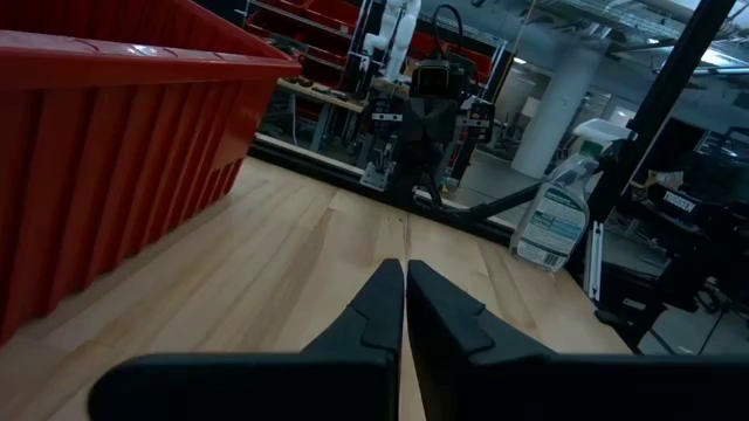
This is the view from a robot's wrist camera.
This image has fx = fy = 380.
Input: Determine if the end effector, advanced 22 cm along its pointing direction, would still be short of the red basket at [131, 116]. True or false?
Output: false
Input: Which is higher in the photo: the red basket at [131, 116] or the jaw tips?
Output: the red basket at [131, 116]
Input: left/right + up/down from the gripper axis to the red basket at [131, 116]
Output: left: 17.1 cm, up: 3.2 cm
